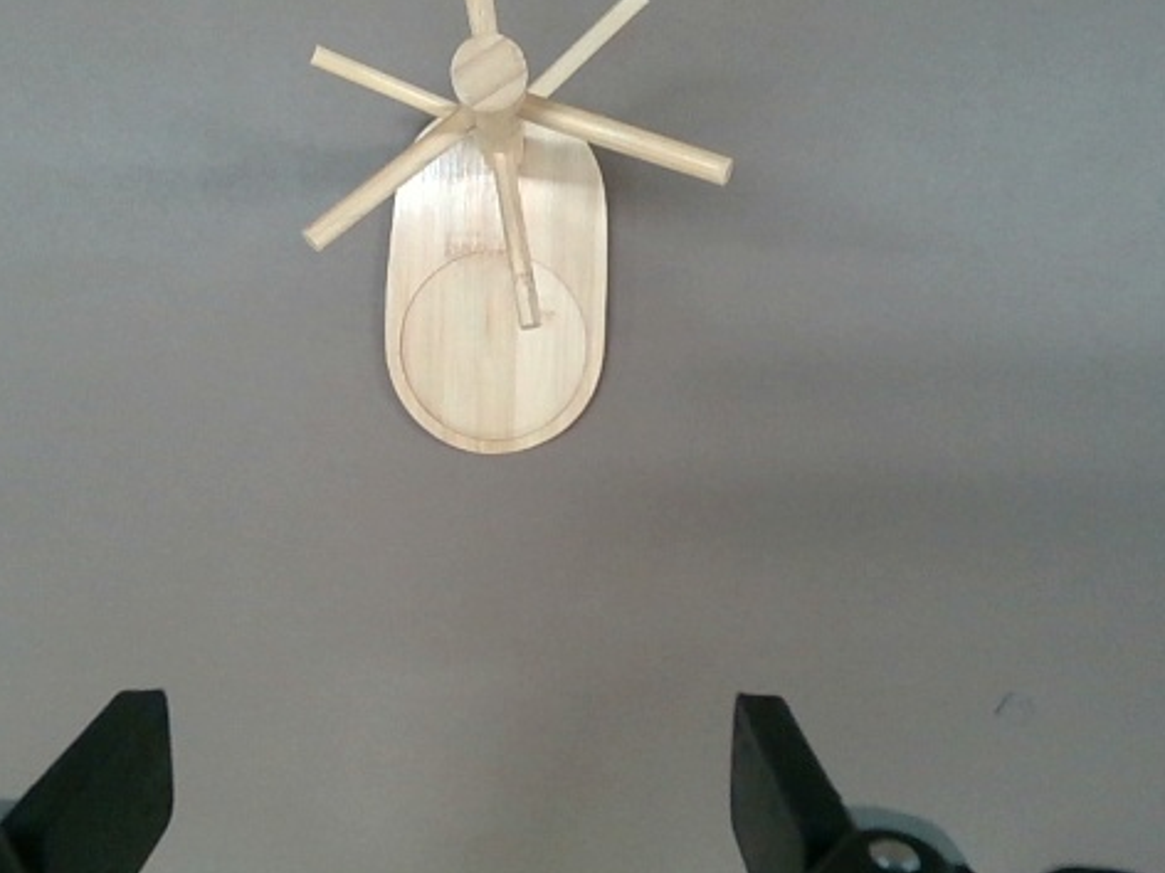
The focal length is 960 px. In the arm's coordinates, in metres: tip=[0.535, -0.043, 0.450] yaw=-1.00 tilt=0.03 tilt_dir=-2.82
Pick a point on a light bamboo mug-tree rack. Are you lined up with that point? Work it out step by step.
Light bamboo mug-tree rack: at (494, 319)
Going straight down, the gripper lands at: (500, 407)
Error right in the image ~ -0.002 m
Error up in the image ~ 0.056 m
Image right, in the arm's axes = (cos(yaw), sin(yaw)) = (cos(-1.00), sin(-1.00)) = (0.540, -0.841)
Image up, in the arm's axes = (-sin(yaw), cos(yaw)) = (0.841, 0.540)
Move = error right * image right + error up * image up = -0.002 * (0.540, -0.841) + 0.056 * (0.841, 0.540) = (0.046, 0.032) m
Target = tip + move = (0.535, -0.043) + (0.046, 0.032) = (0.581, -0.011) m
Length of the move = sqrt(0.046**2 + 0.032**2) = 0.056 m
Lined up (within 0.02 m)? 0.056 >= 0.02, so no
